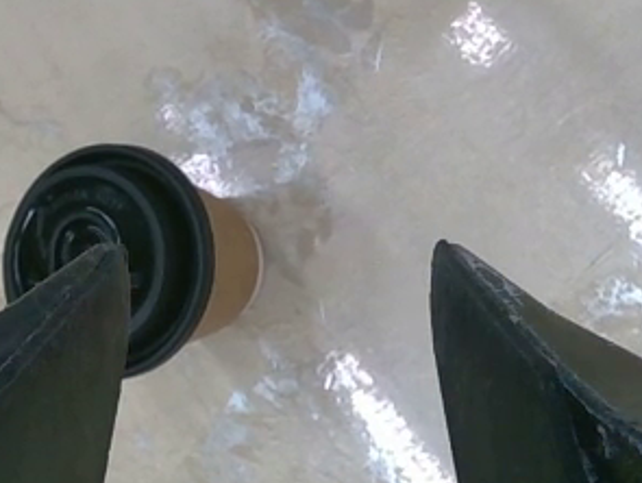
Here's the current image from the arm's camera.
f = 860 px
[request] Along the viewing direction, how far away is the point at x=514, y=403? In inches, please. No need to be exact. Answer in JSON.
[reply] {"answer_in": 4}
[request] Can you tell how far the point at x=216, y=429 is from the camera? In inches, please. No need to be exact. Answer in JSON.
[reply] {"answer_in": 16}
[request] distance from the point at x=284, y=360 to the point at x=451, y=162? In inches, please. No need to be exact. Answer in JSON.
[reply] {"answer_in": 5}
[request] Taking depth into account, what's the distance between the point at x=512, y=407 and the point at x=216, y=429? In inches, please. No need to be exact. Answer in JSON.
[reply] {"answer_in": 13}
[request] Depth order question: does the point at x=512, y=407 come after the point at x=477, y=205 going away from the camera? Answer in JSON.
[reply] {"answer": false}
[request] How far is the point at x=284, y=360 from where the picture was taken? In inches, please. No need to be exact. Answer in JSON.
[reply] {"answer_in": 16}
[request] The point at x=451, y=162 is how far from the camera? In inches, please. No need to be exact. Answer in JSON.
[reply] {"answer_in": 15}
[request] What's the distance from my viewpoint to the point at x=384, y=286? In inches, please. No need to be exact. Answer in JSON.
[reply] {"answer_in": 15}
